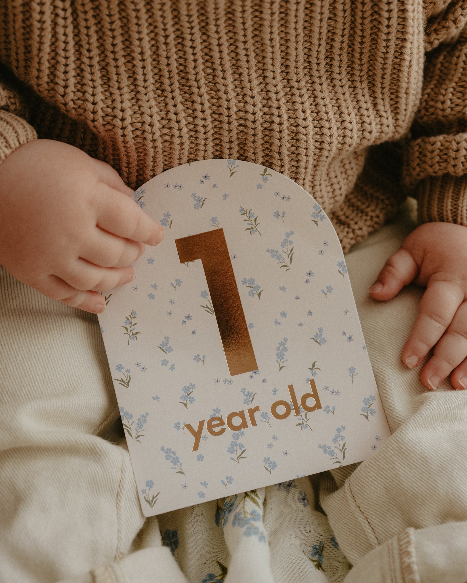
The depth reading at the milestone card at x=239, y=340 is 0.222 meters.
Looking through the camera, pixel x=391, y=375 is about 0.231 meters away.
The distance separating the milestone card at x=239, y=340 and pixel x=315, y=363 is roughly 0.031 meters.
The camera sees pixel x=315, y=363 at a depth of 0.222 meters.
